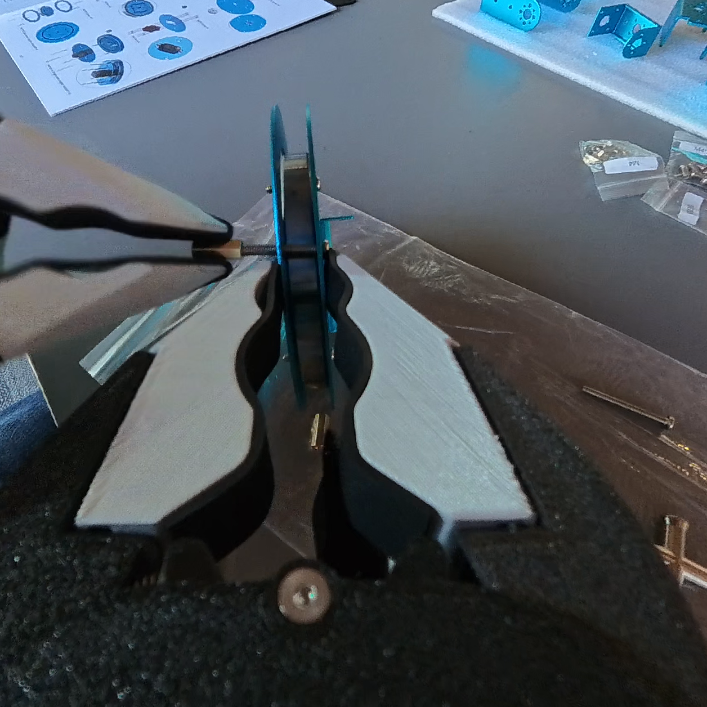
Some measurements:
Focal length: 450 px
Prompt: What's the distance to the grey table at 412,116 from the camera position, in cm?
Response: 33.6 centimetres.

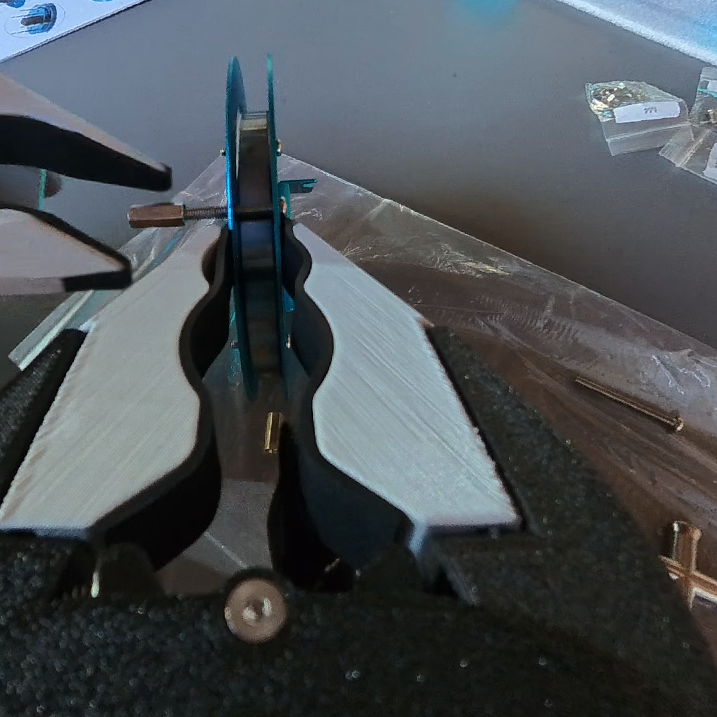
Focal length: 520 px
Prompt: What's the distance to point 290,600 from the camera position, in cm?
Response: 5.7 centimetres.

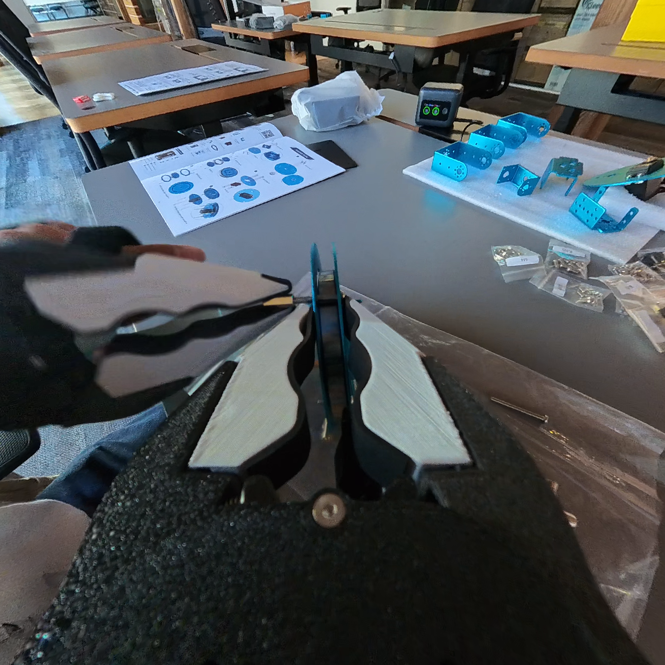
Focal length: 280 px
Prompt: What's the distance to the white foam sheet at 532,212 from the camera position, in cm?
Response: 35.8 centimetres.

